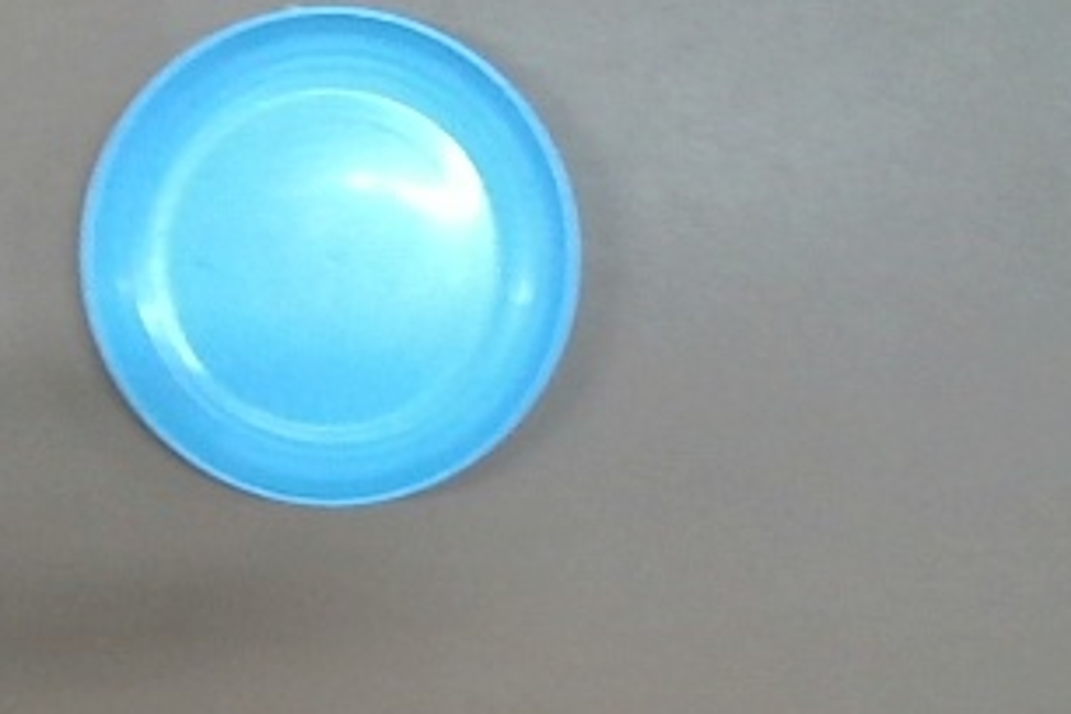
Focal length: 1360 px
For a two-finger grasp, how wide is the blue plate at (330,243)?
19.7 cm.

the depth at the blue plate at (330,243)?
55.3 cm.

